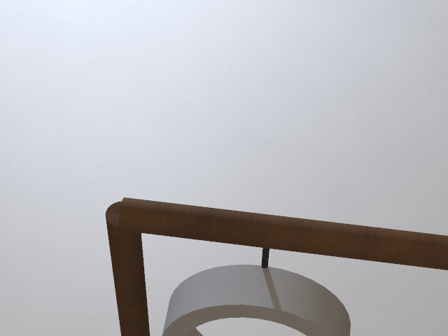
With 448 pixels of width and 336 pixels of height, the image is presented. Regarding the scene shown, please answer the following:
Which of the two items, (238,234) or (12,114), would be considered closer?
(238,234)

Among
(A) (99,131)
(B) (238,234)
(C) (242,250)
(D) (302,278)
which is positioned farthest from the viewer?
(A) (99,131)

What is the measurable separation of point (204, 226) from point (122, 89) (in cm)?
78.1

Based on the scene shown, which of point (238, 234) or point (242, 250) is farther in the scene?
point (242, 250)

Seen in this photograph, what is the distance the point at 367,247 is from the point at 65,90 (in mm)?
822

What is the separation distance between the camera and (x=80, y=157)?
1087mm

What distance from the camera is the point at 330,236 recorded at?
1.338 ft

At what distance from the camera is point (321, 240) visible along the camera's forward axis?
408mm

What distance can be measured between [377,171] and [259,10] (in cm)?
34.4

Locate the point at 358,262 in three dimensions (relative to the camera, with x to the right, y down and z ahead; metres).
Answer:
(0.150, 0.106, 0.985)

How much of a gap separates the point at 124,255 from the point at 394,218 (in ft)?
2.11

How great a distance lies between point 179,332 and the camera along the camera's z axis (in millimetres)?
450

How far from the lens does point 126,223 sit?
1.367 feet

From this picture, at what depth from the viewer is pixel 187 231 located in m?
0.41

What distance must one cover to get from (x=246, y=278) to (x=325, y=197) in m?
0.62

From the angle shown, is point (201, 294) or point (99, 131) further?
point (99, 131)

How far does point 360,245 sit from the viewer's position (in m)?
0.41

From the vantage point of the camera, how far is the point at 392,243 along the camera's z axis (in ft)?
1.33

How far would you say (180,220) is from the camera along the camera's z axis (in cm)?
41.3

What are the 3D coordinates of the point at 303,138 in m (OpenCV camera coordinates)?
(0.100, -0.037, 1.115)

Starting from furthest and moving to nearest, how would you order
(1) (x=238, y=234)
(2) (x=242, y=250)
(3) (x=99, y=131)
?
(3) (x=99, y=131), (2) (x=242, y=250), (1) (x=238, y=234)

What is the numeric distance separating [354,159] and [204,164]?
18.5 centimetres

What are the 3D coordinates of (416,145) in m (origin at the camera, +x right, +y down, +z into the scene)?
(0.242, -0.028, 1.109)
